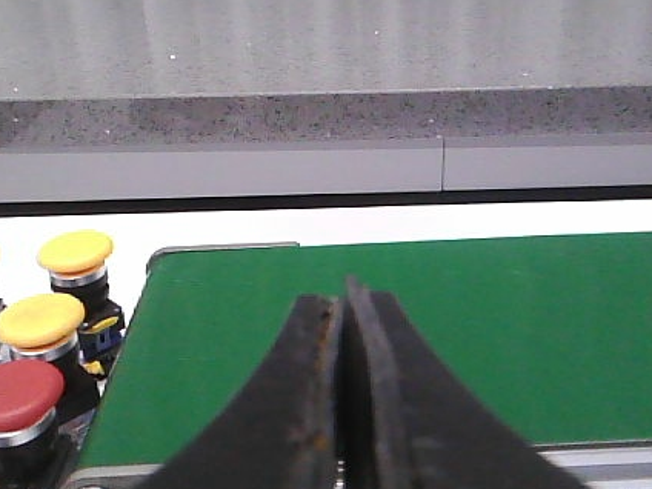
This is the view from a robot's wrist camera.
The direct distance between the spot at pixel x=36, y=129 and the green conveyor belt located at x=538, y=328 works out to 409 millimeters.
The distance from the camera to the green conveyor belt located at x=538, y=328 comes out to 331 millimeters.
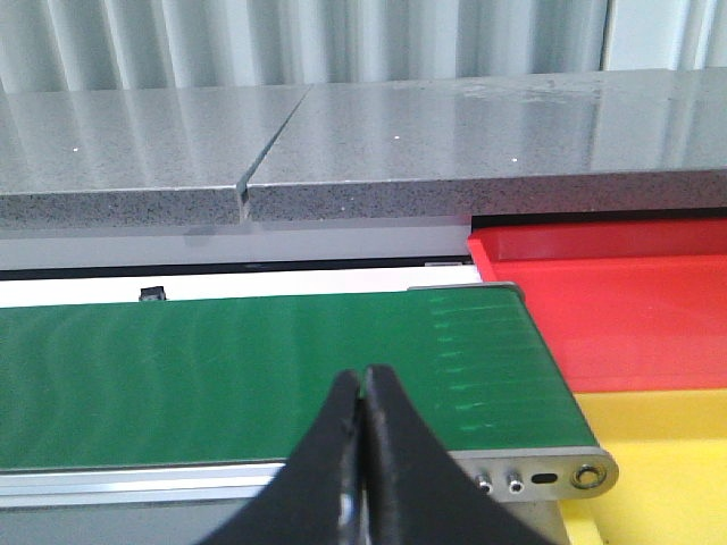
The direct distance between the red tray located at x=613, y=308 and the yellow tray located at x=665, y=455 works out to 170 millimeters.
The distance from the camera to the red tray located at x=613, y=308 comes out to 480 millimeters.
